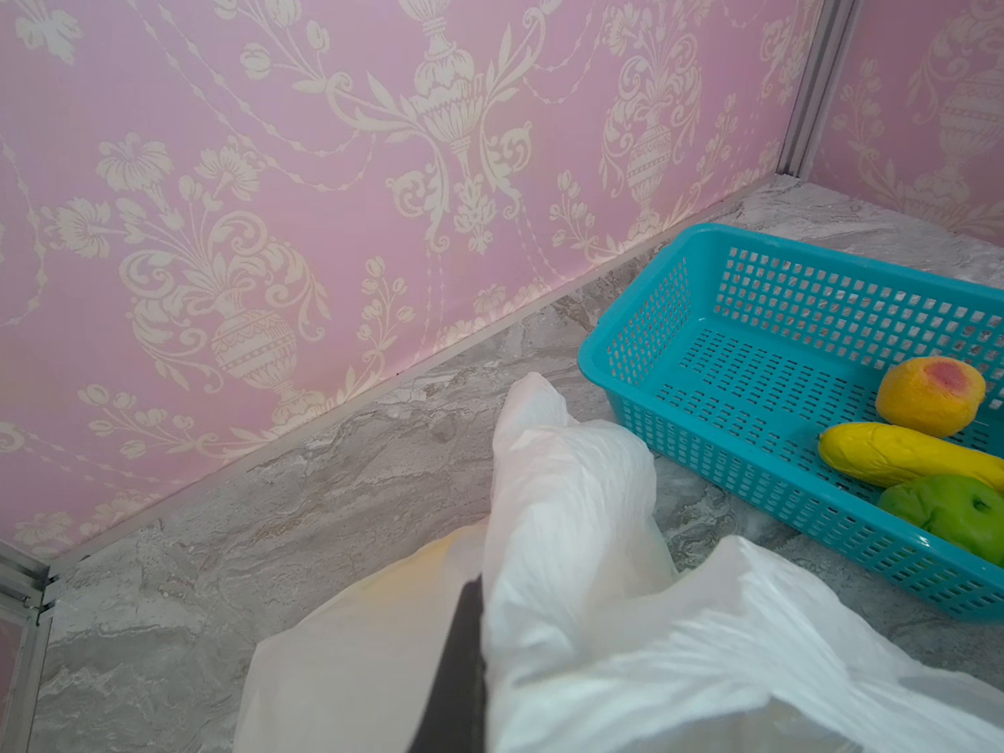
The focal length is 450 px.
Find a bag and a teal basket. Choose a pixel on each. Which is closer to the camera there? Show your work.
Bag: pixel (729, 651), depth: about 7.8 cm
Teal basket: pixel (743, 350), depth: about 52.8 cm
Compare the depths: 7.8 < 52.8
Closer to the camera: bag
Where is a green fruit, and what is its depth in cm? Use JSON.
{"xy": [951, 506], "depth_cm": 31.9}
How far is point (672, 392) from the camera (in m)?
0.50
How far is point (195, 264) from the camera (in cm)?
42.2
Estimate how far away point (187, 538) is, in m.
0.47
